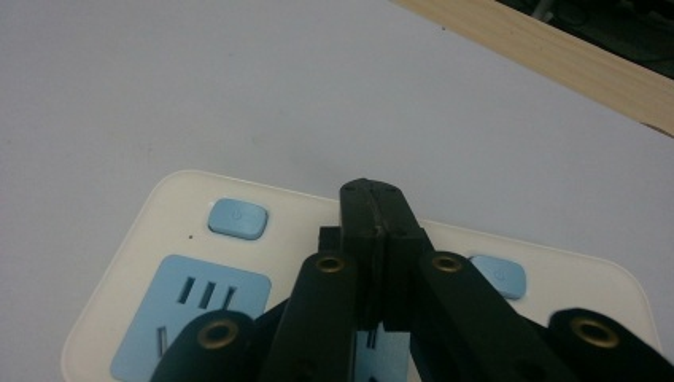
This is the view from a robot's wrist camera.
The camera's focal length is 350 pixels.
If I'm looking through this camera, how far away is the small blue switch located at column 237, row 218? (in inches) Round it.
4
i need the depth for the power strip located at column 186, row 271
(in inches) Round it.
4
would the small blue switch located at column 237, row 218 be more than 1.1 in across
Nope
